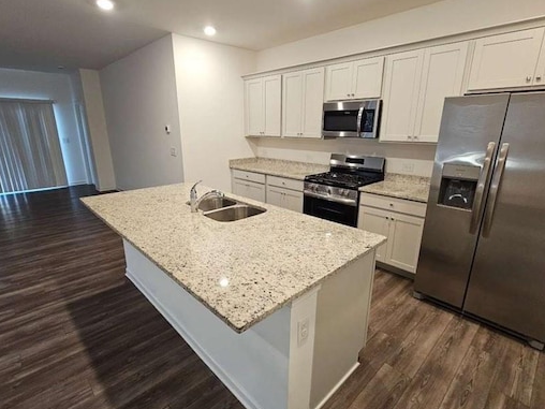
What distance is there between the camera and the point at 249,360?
1483 millimetres

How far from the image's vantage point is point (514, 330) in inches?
82.2

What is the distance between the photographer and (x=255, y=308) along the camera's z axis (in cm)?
97

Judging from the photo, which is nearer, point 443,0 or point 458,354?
point 458,354

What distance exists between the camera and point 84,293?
266cm

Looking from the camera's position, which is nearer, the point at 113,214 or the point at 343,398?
the point at 343,398

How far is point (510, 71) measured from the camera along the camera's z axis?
7.58 ft

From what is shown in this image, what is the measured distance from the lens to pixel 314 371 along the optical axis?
1465mm

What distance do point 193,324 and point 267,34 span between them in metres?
3.55

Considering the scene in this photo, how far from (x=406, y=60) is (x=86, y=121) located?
21.0ft

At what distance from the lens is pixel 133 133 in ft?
17.2

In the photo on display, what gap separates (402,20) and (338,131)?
4.11 ft

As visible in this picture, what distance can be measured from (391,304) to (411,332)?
0.36 metres

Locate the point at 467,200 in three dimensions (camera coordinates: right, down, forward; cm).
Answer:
(149, -3, 219)

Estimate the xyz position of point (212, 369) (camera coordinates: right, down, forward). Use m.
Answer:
(-0.38, 1.06, 1.80)

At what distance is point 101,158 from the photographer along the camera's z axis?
6.47 m

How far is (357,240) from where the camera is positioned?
5.05 feet

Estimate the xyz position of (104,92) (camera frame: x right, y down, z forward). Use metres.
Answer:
(-3.51, -2.32, 6.03)

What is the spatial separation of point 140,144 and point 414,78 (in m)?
4.41

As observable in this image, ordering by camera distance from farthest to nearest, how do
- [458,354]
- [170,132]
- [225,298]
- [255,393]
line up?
[170,132] > [458,354] > [255,393] > [225,298]

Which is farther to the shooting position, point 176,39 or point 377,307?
point 176,39

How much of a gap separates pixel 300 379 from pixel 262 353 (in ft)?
0.70

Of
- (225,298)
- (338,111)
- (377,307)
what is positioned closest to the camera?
(225,298)
